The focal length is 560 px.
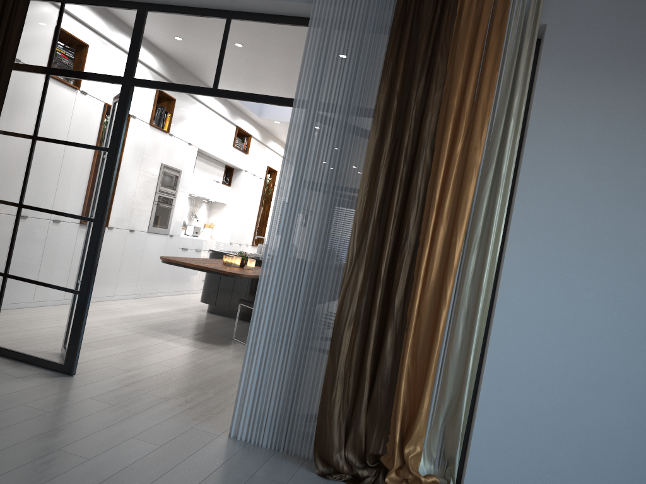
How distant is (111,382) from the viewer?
3.95m

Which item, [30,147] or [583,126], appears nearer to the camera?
[583,126]

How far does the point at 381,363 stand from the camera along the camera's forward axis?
3094mm

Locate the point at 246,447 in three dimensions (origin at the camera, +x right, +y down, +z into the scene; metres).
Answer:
(-0.44, 1.27, 3.23)

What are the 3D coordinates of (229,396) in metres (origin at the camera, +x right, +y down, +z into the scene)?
(-0.70, 1.26, 4.16)

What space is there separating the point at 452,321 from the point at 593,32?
179 centimetres

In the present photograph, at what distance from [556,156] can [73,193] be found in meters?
3.24

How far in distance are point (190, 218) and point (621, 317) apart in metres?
8.31

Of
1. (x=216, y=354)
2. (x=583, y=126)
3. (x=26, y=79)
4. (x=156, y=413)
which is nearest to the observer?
(x=583, y=126)

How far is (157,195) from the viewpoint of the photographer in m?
7.95

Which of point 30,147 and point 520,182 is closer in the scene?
point 520,182

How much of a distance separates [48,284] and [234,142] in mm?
6447

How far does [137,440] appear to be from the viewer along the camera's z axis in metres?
3.04

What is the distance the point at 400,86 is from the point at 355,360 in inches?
61.8

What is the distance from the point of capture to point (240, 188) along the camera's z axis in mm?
10832

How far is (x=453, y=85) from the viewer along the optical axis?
3149 millimetres

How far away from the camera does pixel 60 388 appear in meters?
3.62

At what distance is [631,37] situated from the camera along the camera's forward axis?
10.0ft

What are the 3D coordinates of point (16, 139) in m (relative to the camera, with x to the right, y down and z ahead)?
(-2.29, -0.66, 4.18)

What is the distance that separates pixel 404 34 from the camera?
3.21 meters

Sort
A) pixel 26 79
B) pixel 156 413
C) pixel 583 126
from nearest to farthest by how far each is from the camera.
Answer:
pixel 583 126 → pixel 156 413 → pixel 26 79

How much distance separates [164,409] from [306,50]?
245cm

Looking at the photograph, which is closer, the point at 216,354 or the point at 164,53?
the point at 164,53
